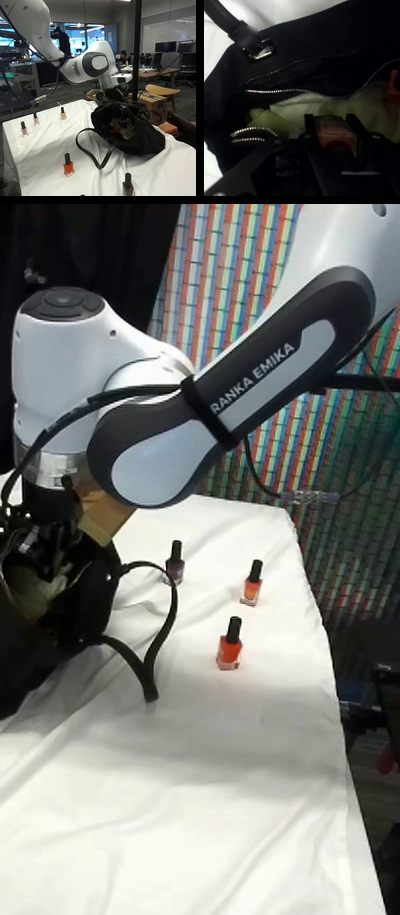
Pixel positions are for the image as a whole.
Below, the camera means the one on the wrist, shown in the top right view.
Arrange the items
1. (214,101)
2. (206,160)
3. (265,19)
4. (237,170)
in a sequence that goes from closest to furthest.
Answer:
(237,170), (214,101), (265,19), (206,160)

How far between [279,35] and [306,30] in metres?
0.024

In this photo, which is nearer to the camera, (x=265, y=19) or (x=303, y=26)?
(x=303, y=26)

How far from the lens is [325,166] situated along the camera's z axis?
9.2 cm

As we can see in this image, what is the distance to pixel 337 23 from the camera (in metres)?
0.169

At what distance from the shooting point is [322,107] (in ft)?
0.768

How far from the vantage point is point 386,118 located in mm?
210

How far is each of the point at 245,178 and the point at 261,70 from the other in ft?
0.399

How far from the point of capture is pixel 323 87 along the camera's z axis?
8.02 inches

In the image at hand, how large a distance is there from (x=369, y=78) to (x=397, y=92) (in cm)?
2.7

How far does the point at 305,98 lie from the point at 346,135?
0.103 m

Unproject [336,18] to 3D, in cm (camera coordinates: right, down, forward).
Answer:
(2.8, -6.5, 16.7)

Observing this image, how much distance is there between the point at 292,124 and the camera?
0.242 m

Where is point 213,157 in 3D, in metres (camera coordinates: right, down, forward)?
(-0.162, 0.109, 0.366)

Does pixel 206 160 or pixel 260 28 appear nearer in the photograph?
pixel 260 28

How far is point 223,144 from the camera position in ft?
0.502

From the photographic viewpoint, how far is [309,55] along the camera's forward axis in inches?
7.22
